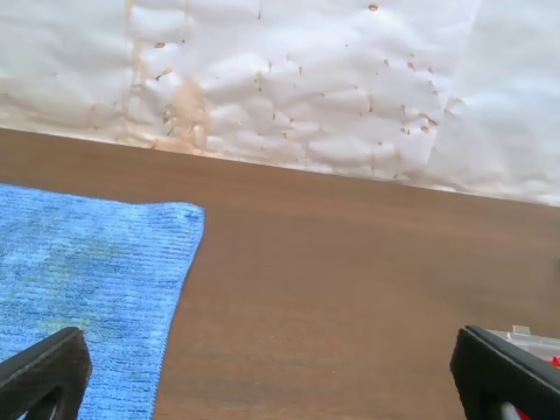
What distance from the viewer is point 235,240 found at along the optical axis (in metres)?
0.421

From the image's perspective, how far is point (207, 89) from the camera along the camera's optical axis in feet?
1.852

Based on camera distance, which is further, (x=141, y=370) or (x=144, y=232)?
(x=144, y=232)

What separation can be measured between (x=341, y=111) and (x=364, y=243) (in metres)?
0.227

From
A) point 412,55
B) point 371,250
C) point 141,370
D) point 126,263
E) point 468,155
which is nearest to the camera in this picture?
point 141,370

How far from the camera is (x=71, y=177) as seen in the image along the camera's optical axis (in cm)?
47.7

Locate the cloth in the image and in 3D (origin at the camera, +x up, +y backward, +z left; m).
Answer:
(26, 296), at (-0.072, -0.299, 0.209)

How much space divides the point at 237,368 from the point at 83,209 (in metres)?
0.262

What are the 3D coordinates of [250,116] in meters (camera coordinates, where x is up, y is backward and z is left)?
(0.145, -0.585, 0.047)

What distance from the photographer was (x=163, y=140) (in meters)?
0.598

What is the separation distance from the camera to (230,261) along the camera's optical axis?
0.389 m

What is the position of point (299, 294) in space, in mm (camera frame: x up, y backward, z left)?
(-81, -365, -18)

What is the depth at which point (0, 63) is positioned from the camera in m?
0.539

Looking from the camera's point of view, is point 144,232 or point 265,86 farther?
point 265,86

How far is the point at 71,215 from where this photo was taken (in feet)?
1.326

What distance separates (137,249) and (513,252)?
46.6 cm

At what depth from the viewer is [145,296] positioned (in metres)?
0.322

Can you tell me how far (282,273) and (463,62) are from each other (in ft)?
1.375
